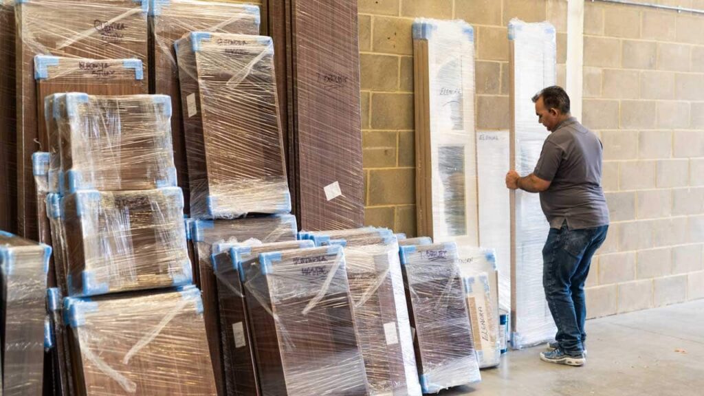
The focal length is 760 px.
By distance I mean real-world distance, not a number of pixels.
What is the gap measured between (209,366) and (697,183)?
486cm

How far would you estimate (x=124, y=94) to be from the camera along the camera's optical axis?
3.51 meters

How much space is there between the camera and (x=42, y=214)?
10.7ft

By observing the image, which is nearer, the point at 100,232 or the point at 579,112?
the point at 100,232

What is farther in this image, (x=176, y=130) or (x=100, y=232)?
(x=176, y=130)

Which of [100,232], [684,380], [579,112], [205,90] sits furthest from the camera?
[579,112]

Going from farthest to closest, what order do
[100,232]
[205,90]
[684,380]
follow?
[684,380] → [205,90] → [100,232]

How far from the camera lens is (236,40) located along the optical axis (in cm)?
376

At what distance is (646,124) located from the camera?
6012mm

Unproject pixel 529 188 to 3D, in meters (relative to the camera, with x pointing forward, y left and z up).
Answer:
(4.63, -1.08, 0.06)

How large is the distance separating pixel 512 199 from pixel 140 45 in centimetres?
252

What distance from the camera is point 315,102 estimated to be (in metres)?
4.17

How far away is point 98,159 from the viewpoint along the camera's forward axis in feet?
10.5

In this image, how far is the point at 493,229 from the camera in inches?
203

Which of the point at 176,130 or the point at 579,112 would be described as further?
the point at 579,112

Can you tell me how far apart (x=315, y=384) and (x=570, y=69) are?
3.35m

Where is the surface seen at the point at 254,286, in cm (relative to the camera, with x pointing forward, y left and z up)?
(338, 44, -39)

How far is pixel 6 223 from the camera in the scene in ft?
11.4

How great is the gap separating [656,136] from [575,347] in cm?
232

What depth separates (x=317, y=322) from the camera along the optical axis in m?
3.37

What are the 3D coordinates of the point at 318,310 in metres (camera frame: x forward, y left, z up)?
(3.38, 0.15, -0.50)

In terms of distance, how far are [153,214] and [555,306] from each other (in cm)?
256

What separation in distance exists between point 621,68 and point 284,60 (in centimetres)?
296
